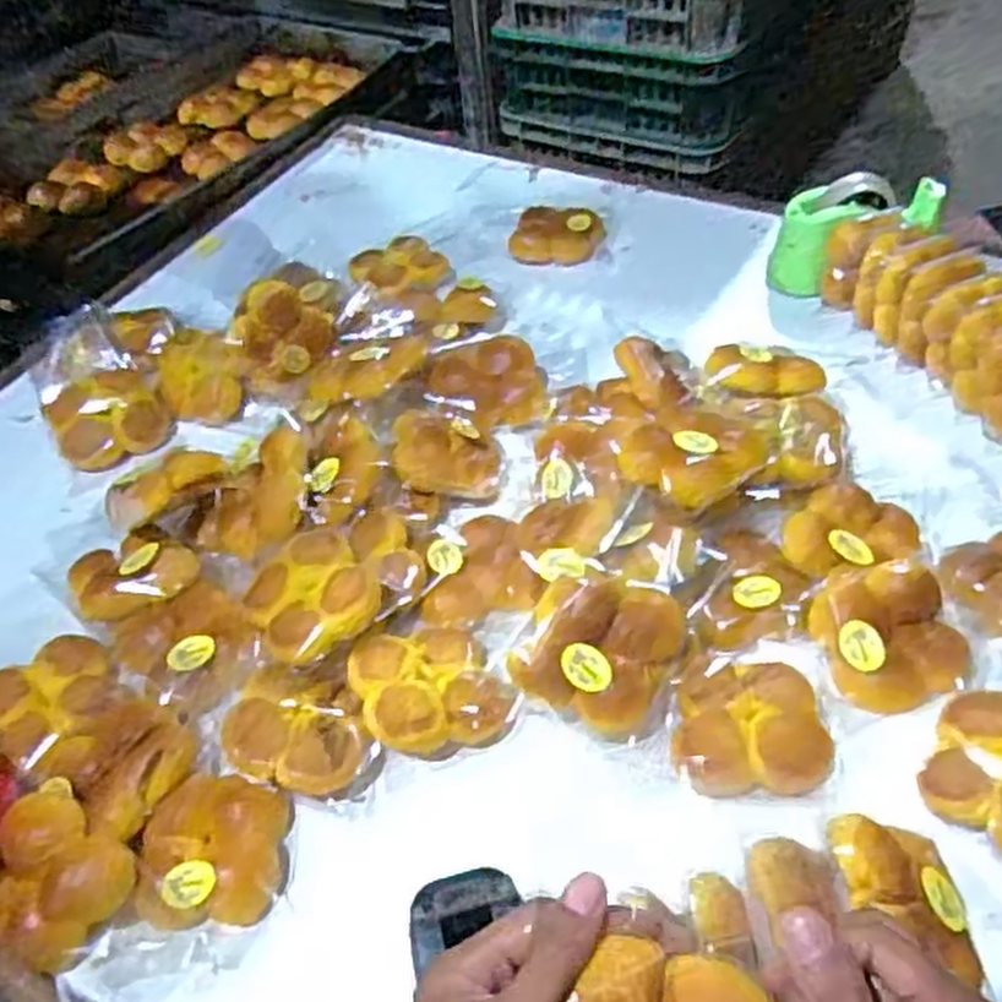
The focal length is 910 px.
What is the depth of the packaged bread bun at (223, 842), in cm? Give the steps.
Opposite edges: (139, 853), (287, 853)
True size ≈ 11.1 cm
Apparent size = 287 − 139 = 148 px
Depth = focal length × true size / apparent size = 910 × 11.1 / 148 = 68.2 cm
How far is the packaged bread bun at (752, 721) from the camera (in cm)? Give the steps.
Opposite edges: (670, 745), (834, 745)
True size ≈ 12.5 cm
Apparent size = 834 − 670 = 164 px
Depth = focal length × true size / apparent size = 910 × 12.5 / 164 = 69.4 cm
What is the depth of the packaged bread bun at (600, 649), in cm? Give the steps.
Opposite edges: (664, 592), (588, 728)
True size ≈ 12.1 cm
Apparent size = √((664 − 588)² + (728 − 592)²) = 156 px
Depth = focal length × true size / apparent size = 910 × 12.1 / 156 = 70.6 cm
